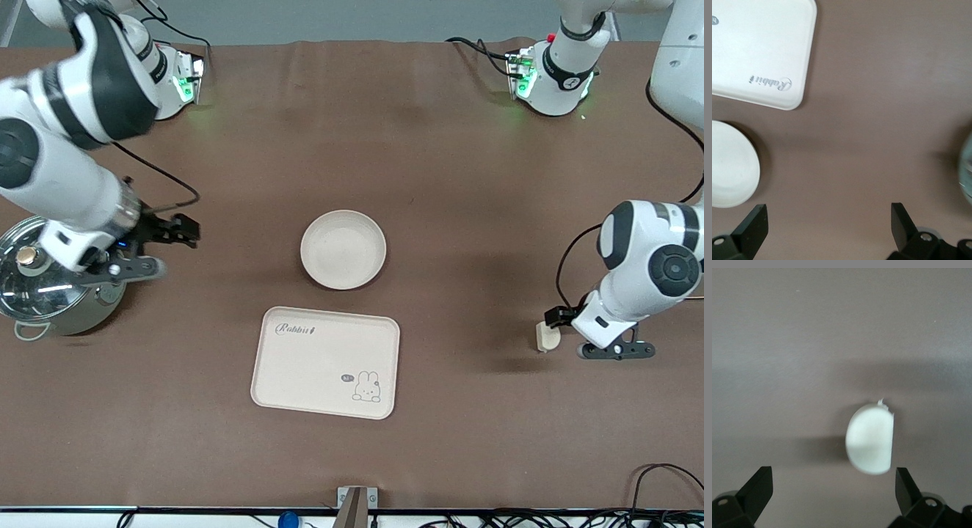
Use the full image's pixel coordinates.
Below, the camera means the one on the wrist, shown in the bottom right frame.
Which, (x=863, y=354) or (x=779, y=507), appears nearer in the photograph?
(x=863, y=354)

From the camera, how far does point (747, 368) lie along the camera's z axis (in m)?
0.220

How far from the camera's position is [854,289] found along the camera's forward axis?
0.670ft

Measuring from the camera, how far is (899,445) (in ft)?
0.736

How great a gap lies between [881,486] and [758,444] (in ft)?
0.471

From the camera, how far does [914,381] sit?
214mm

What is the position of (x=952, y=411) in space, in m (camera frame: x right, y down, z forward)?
(0.116, 0.014, 0.215)

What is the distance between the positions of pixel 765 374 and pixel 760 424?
0.177 feet

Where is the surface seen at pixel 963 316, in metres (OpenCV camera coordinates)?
(0.120, -0.080, 0.202)

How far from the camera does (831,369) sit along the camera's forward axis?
0.216 meters

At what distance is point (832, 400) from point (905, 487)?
121 mm

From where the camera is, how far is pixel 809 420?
225mm

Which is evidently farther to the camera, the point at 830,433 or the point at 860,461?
the point at 830,433

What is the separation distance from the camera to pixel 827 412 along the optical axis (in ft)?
0.731

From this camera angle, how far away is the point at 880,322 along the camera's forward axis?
8.16 inches

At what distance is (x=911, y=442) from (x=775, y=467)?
15.1 cm

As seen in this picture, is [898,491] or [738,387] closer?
[898,491]
